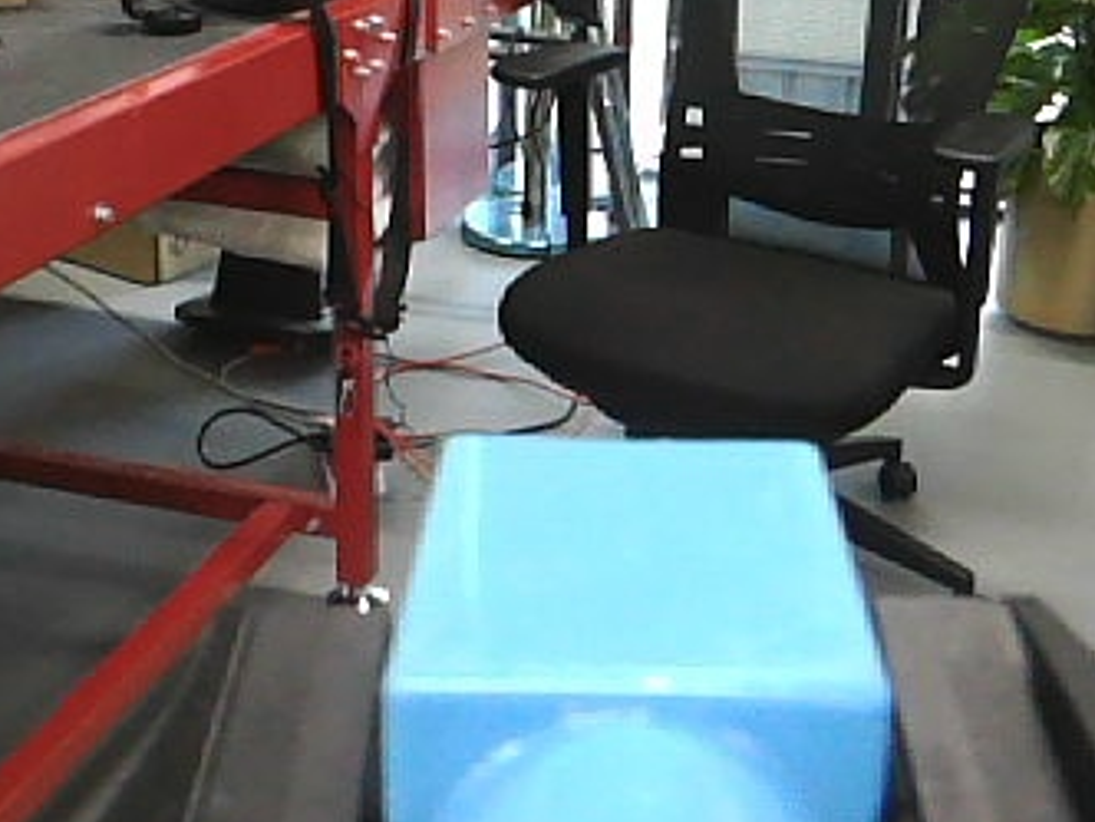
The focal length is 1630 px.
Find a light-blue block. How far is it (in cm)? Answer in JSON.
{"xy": [641, 714], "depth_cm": 8.8}
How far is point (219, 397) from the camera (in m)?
2.818
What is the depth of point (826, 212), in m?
2.342
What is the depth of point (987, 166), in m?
1.955
